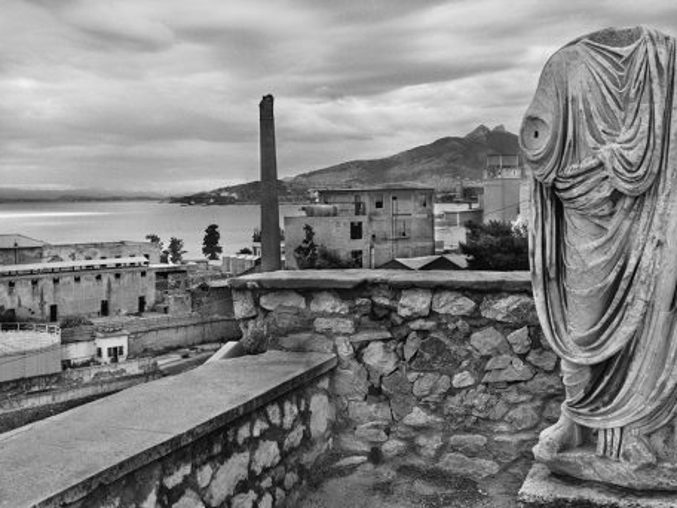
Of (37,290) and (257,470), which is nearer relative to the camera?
(257,470)

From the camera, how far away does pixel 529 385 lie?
426 cm

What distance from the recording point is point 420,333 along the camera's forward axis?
14.5 feet

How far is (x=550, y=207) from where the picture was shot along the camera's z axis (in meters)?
3.10

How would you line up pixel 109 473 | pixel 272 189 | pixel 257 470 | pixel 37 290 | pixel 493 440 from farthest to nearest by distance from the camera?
1. pixel 37 290
2. pixel 272 189
3. pixel 493 440
4. pixel 257 470
5. pixel 109 473

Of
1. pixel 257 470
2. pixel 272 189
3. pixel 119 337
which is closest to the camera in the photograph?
pixel 257 470

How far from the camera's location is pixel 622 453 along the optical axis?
2.95m

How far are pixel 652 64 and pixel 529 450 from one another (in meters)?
2.21

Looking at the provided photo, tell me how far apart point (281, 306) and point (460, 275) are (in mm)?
1045

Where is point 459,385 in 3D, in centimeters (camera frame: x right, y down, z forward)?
(65, 71, 435)

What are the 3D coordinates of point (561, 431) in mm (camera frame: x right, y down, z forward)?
(857, 682, 3101)

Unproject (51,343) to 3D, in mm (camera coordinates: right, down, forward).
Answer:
(-11754, 3674, 32668)

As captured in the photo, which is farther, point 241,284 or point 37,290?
point 37,290

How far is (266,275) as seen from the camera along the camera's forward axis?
4658 mm

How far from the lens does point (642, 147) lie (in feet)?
9.27

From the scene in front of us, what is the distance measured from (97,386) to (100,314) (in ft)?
76.5

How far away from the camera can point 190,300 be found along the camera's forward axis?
50894 mm

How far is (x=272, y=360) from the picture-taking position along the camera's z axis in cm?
436

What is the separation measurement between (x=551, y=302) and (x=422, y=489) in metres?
1.61

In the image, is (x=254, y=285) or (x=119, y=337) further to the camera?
(x=119, y=337)

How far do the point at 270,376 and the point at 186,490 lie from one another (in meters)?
0.93

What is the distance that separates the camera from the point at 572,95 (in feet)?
9.77

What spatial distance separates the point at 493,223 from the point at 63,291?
2762 centimetres
